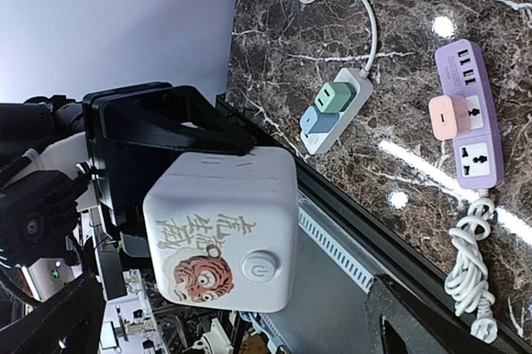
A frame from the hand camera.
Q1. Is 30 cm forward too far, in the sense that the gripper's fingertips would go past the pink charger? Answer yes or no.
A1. Yes

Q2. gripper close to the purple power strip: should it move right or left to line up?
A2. Right

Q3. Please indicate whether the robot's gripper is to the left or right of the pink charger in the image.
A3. Left

